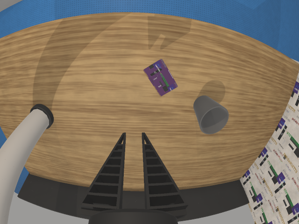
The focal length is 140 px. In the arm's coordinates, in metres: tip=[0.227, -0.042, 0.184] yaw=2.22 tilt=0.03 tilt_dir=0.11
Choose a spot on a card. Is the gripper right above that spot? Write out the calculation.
Card: at (161, 77)
Spot straight below the gripper: (135, 83)
Offset right in the image: about 0.064 m
Offset up in the image: about 0.017 m
Image right, in the arm's axes = (cos(yaw), sin(yaw)) = (cos(2.22), sin(2.22)) = (-0.605, 0.797)
Image up, in the arm's axes = (-sin(yaw), cos(yaw)) = (-0.797, -0.605)
Move = offset right * image right + offset up * image up = 0.064 * (-0.605, 0.797) + 0.017 * (-0.797, -0.605) = (-0.052, 0.041) m
Goal = tip + move = (0.227, -0.042) + (-0.052, 0.041) = (0.175, -0.001) m
Length of the move = sqrt((-0.052)^2 + 0.041^2) = 0.066 m
Lined up (within 0.02 m)? 0.066 >= 0.02, so no
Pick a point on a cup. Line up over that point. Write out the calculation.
Cup: at (212, 116)
Spot straight below the gripper: (135, 83)
Offset right in the image: about 0.219 m
Offset up in the image: about -0.079 m
Image right, in the arm's axes = (cos(yaw), sin(yaw)) = (cos(2.22), sin(2.22)) = (-0.605, 0.797)
Image up, in the arm's axes = (-sin(yaw), cos(yaw)) = (-0.797, -0.605)
Move = offset right * image right + offset up * image up = 0.219 * (-0.605, 0.797) + (-0.079) * (-0.797, -0.605) = (-0.070, 0.222) m
Goal = tip + move = (0.227, -0.042) + (-0.070, 0.222) = (0.157, 0.180) m
Length of the move = sqrt((-0.070)^2 + 0.222^2) = 0.233 m
Already lined up (within 0.02 m)? 0.233 >= 0.02, so no
